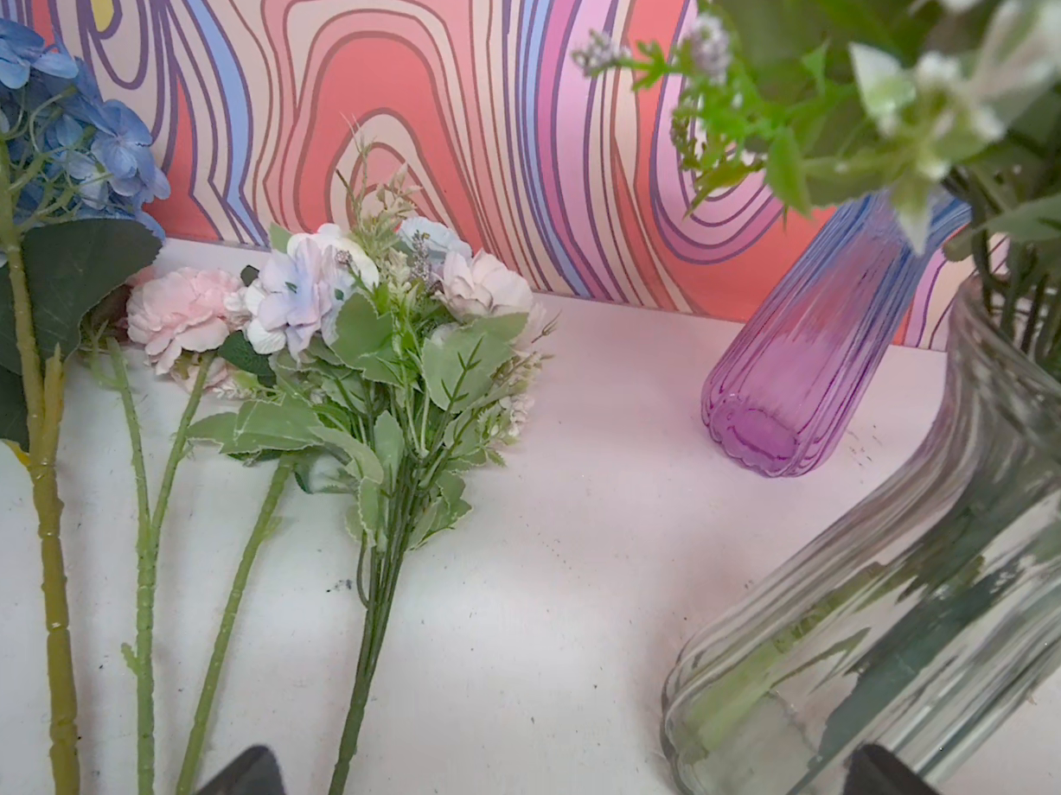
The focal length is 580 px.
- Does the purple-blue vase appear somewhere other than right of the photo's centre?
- no
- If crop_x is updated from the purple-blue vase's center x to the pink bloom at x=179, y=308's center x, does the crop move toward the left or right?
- left
